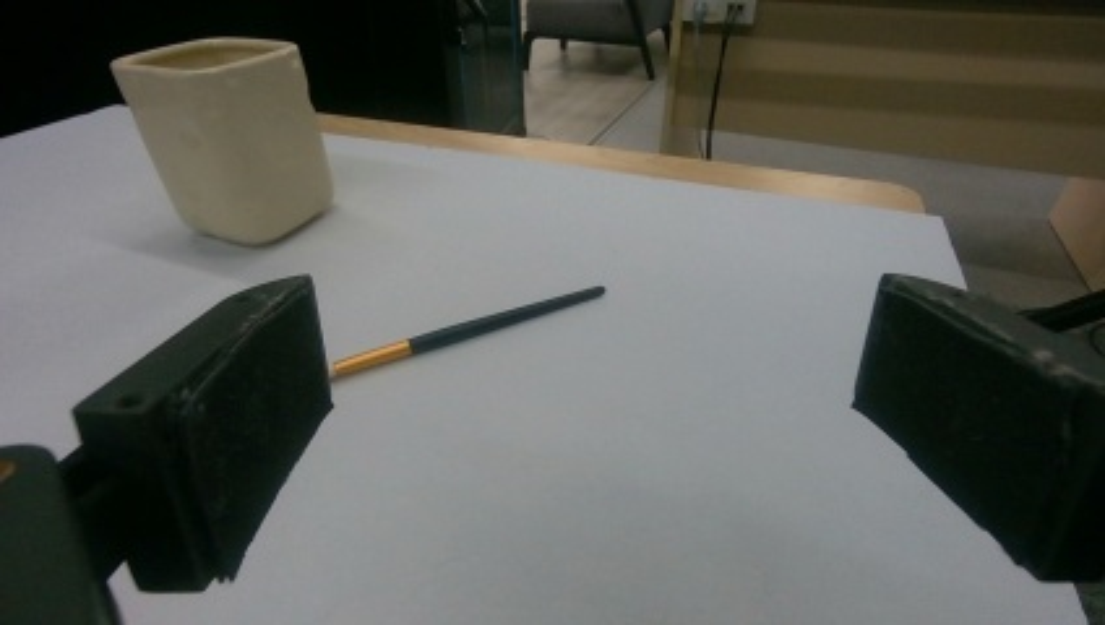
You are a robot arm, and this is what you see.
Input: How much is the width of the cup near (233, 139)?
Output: ~9.7 cm
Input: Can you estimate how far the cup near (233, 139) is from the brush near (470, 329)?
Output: ~17.8 cm
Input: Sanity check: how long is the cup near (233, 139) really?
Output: ~13.8 cm
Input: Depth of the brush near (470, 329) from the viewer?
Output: ~28.2 cm
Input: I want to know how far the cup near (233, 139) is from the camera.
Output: ~31.6 cm
